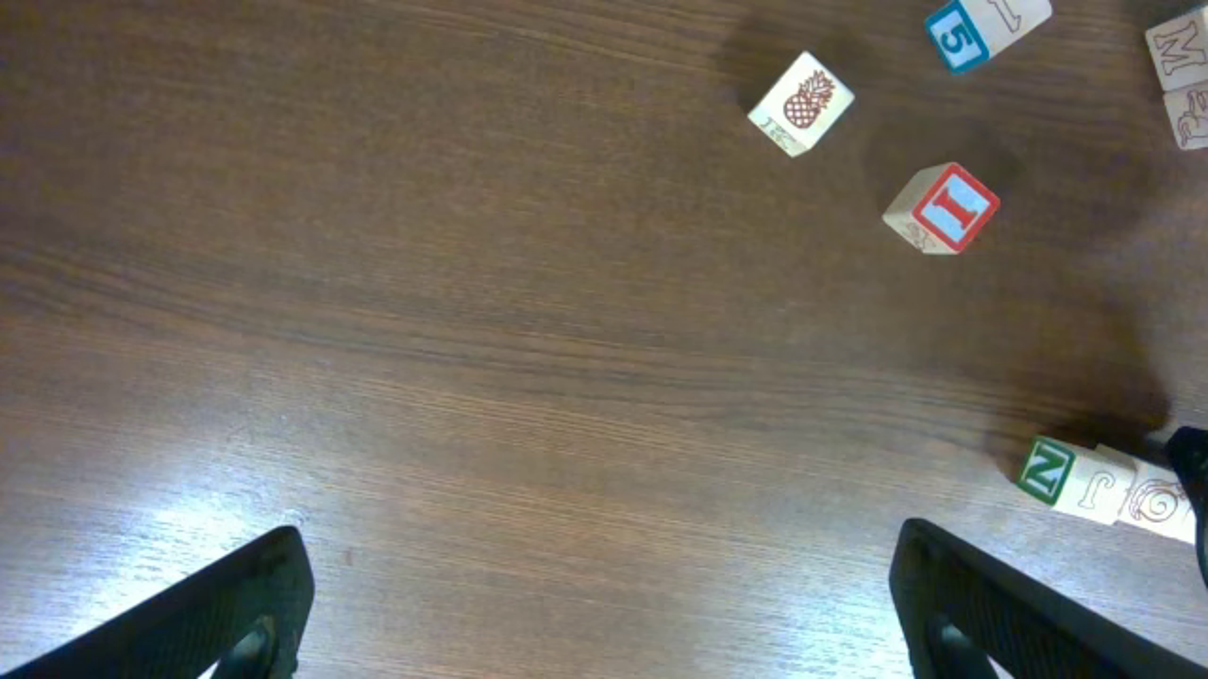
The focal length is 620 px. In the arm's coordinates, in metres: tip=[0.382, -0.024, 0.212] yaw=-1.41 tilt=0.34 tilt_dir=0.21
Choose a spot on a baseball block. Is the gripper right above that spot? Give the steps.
Baseball block: at (806, 100)
Where the gripper would land: (611, 356)
Gap right in the image ≈ 0.084 m
Gap up in the image ≈ 0.119 m
Image right, in the arm's axes = (cos(yaw), sin(yaw)) = (cos(-1.41), sin(-1.41)) = (0.160, -0.987)
Image up, in the arm's axes = (-sin(yaw), cos(yaw)) = (0.987, 0.160)
Move = gap right × image right + gap up × image up = 0.084 × (0.160, -0.987) + 0.119 × (0.987, 0.160) = (0.131, -0.064) m
Goal = tip + move = (0.382, -0.024) + (0.131, -0.064) = (0.513, -0.088) m
Distance to move = √(0.131² + (-0.064)²) = 0.146 m
Lined up (within 0.02 m)? 0.146 ≥ 0.02, so no
